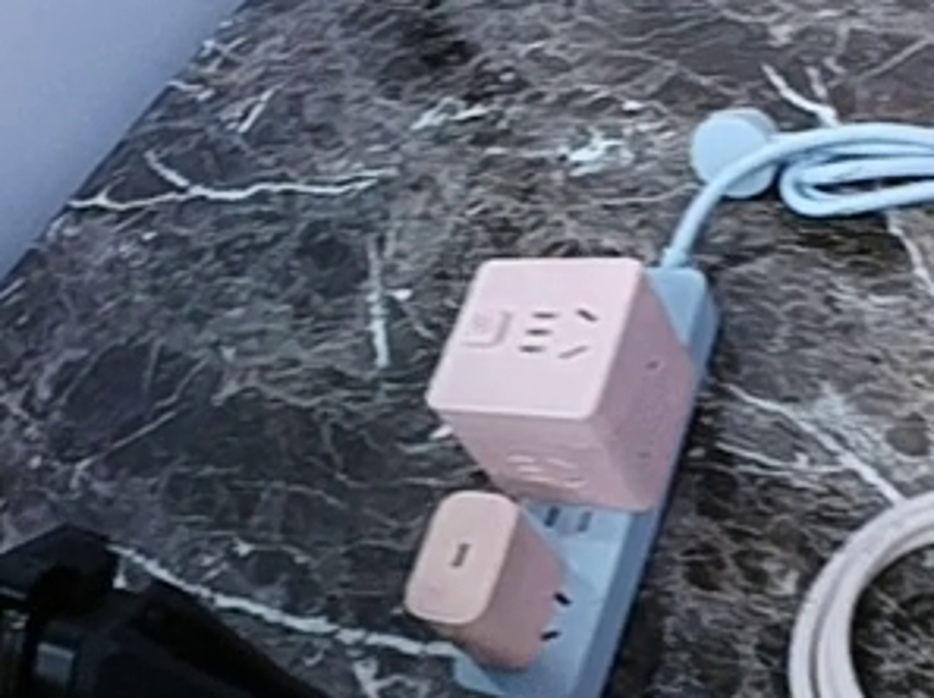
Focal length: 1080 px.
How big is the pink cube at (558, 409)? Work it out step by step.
True size ≈ 8.0 cm
Edges: (547, 499), (579, 259)
Size in pixels = sqrt((579 - 547)^2 + (499 - 259)^2) = 242 px
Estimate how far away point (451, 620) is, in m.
0.309
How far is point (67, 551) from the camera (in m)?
0.249
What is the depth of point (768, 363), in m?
0.385
